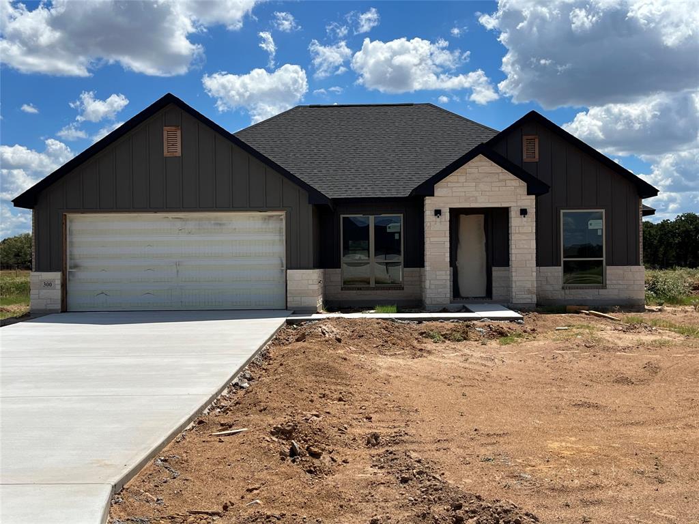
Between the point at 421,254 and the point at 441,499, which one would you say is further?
the point at 421,254

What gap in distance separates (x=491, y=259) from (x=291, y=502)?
1380cm

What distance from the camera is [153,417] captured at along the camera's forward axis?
5762mm

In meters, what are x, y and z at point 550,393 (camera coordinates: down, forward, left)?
(1.63, 7.60, -2.49)

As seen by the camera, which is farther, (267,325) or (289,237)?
(289,237)

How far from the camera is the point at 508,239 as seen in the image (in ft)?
55.0

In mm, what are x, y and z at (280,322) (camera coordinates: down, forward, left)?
(1296, 13156, 1486)

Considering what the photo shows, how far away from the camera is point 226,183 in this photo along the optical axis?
603 inches

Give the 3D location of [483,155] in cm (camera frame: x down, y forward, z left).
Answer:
(-275, 1577, -345)

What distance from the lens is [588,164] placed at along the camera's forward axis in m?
17.3

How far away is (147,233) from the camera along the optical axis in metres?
15.8

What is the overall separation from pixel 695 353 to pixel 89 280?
13663 millimetres

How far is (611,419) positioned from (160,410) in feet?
15.1

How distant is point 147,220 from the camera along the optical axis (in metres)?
15.8

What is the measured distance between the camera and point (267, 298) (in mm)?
15773

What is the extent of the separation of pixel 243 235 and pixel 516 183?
282 inches

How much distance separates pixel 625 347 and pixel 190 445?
837cm

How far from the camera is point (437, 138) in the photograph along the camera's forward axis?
66.2 ft

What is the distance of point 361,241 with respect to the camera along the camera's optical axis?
17.6 meters

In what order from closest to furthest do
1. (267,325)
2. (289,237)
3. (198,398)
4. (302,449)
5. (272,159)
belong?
(302,449) < (198,398) < (267,325) < (289,237) < (272,159)

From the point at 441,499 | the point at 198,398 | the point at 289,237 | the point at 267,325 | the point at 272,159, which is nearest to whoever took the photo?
the point at 441,499

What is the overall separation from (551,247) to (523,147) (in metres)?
2.97

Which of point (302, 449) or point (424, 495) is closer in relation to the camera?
point (424, 495)
